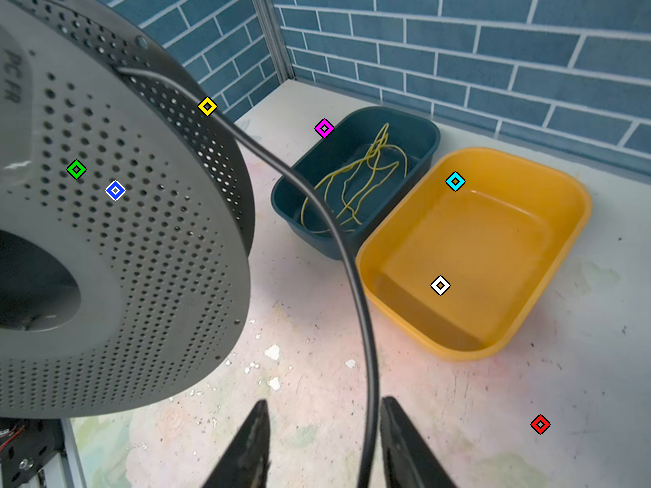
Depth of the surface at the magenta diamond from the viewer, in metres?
0.58
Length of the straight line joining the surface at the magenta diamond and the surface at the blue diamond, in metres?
0.53
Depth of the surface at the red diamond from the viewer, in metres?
0.25
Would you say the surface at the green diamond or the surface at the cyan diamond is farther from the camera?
surface at the cyan diamond
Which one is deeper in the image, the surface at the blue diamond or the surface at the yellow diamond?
surface at the yellow diamond
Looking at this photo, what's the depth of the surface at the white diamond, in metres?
0.34
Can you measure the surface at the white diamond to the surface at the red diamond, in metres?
0.15
